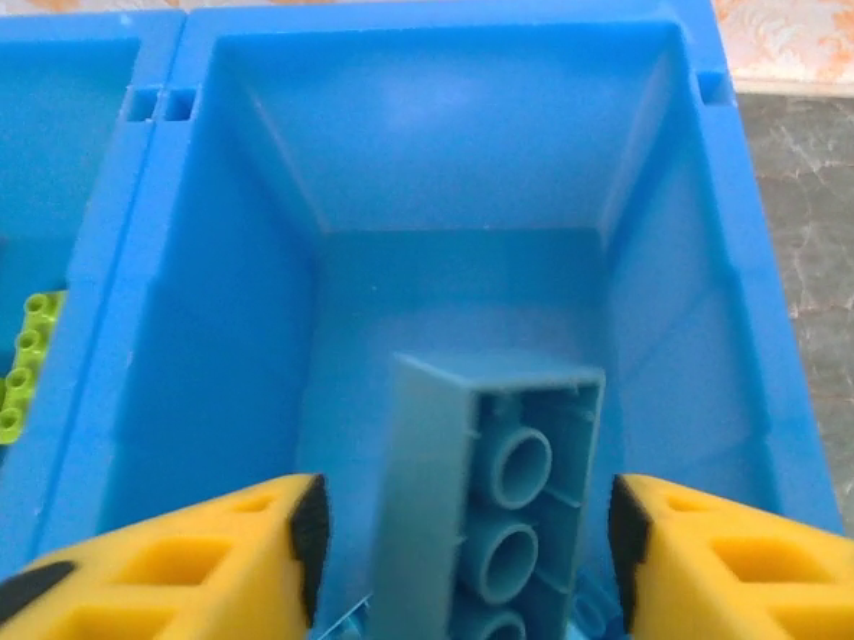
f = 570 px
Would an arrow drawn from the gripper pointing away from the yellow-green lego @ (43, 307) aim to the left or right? right
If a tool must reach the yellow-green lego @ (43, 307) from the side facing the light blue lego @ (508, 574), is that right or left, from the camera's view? right
